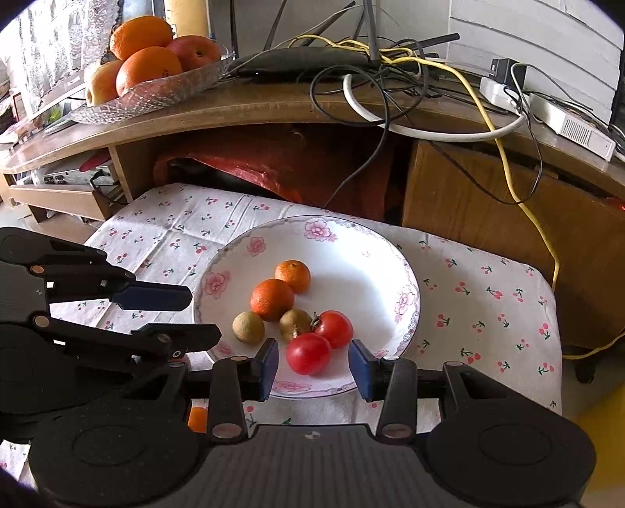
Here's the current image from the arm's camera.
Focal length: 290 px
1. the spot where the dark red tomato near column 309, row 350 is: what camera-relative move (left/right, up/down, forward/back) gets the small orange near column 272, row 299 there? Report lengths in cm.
2.9 cm right, 3.1 cm down, 3.5 cm back.
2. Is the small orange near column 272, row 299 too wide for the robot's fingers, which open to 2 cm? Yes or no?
Yes.
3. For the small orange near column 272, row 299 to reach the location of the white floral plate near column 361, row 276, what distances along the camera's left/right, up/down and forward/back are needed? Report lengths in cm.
7.6 cm right, 1.8 cm up, 4.3 cm forward.
